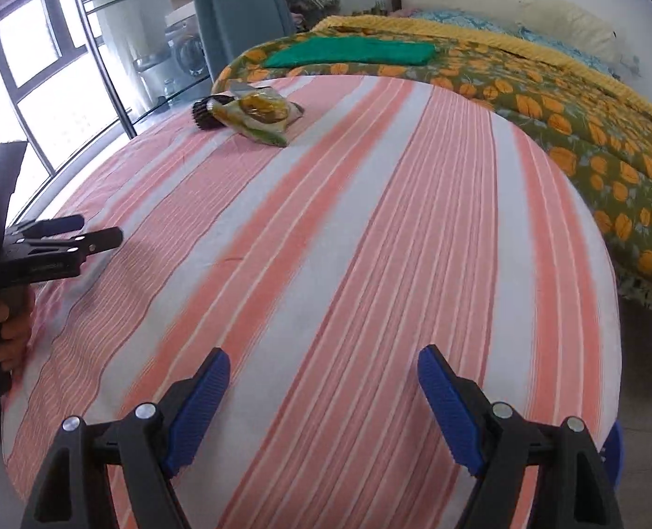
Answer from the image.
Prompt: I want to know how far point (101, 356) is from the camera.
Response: 13.8cm

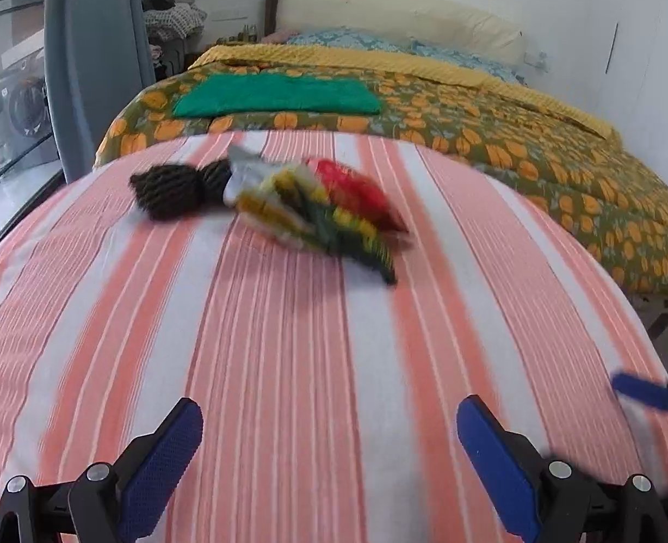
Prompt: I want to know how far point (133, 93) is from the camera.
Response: 136.5cm

